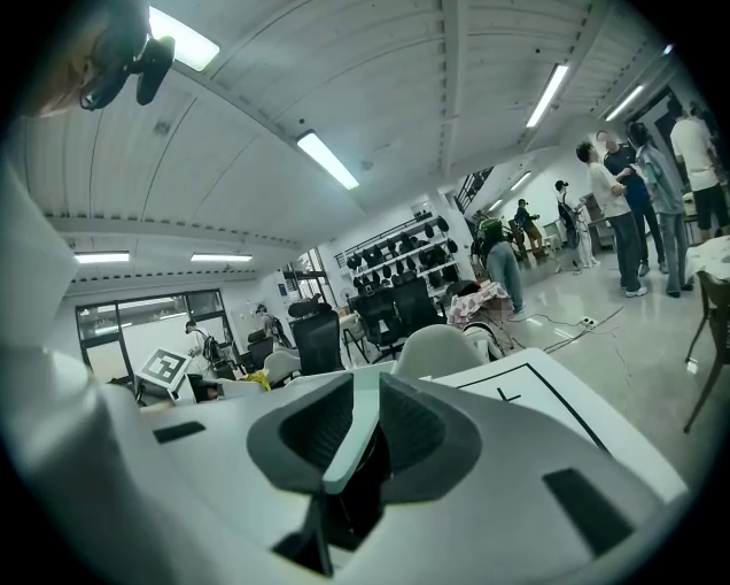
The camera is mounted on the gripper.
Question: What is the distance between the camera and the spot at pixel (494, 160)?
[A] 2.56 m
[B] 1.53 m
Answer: [A]

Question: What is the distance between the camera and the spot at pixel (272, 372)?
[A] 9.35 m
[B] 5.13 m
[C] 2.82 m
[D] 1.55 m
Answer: [D]

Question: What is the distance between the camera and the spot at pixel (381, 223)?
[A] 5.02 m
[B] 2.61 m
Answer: [A]

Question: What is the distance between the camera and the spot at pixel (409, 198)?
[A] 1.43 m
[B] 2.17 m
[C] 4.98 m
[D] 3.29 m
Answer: [D]

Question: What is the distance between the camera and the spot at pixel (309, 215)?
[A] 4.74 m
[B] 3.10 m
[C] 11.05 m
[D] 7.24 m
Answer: [B]

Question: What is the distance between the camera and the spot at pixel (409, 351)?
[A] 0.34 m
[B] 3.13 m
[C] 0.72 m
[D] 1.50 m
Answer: [C]

